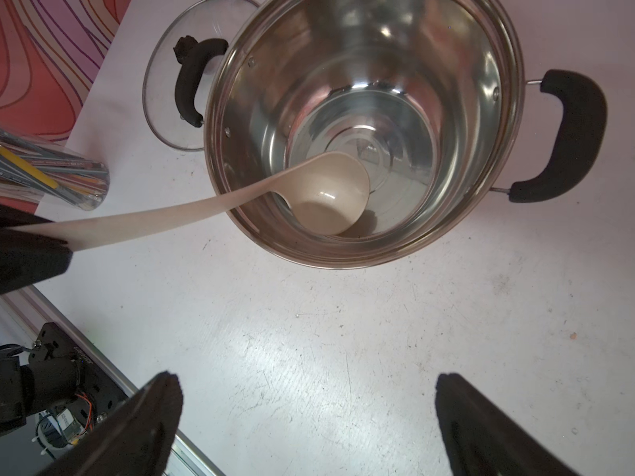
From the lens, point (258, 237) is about 23 centimetres away.
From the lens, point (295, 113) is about 35 centimetres away.
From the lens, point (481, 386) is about 27 centimetres away.
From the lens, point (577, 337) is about 26 centimetres away.
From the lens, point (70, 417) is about 39 centimetres away.
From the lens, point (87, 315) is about 43 centimetres away.
